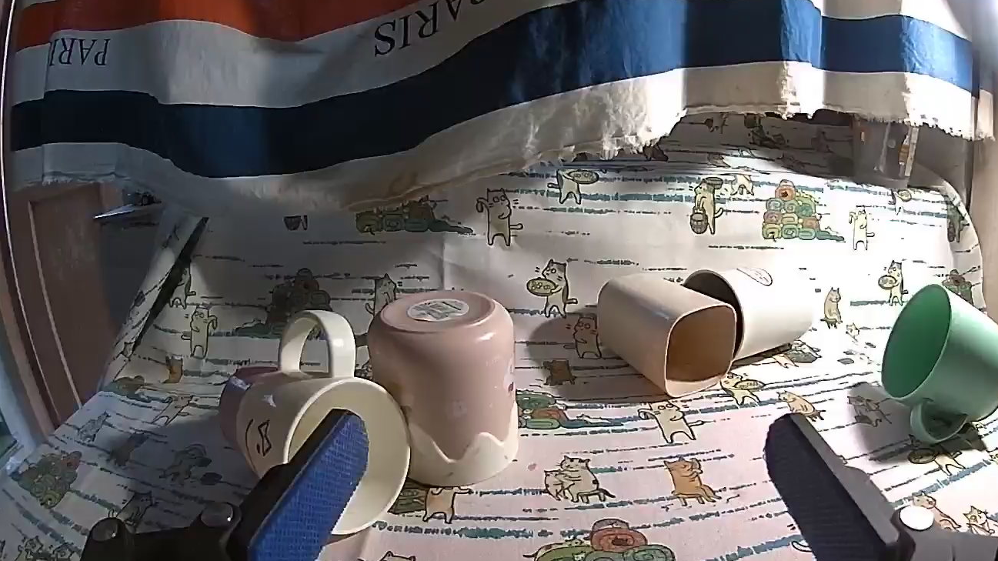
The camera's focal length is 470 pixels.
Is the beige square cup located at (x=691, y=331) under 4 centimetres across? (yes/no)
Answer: no
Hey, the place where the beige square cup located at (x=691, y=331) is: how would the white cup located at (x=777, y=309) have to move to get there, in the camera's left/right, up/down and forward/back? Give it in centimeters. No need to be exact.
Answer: left: 7 centimetres, down: 2 centimetres and forward: 1 centimetre
